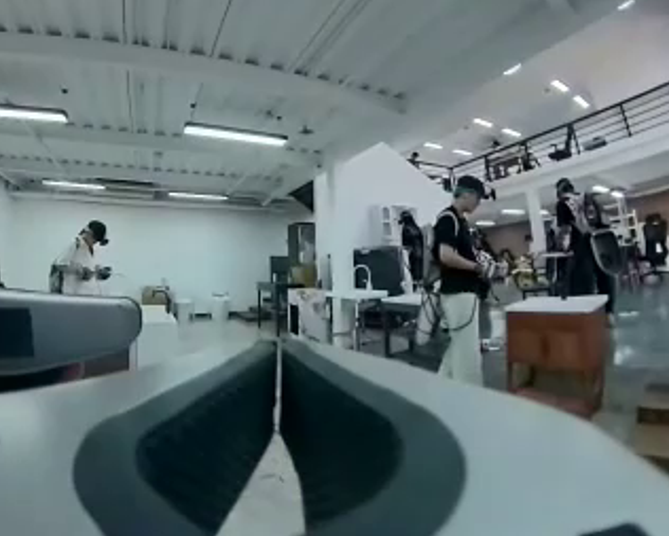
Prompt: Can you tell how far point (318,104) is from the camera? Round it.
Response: about 3.1 metres

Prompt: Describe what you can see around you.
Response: My gripper's dark jaws are in the foreground over a pale surface, inside a large white room with strip lights on the ceiling. Several people wearing dark caps or headgear are standing around holding equipment, among tables and other furniture. On the right, an upper level with a black railing overlooks the space.

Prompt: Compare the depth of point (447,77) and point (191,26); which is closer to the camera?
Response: point (191,26)

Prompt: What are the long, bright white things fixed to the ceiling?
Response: Strip lights

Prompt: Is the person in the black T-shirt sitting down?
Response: No, they're standing.

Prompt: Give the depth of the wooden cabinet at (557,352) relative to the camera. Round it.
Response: about 1.9 metres

